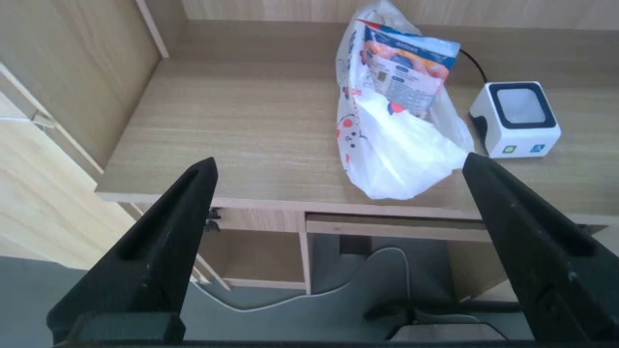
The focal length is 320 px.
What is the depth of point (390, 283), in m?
1.051
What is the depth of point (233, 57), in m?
0.633
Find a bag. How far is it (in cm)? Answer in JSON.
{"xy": [404, 139], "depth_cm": 37.1}
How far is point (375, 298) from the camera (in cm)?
102.7
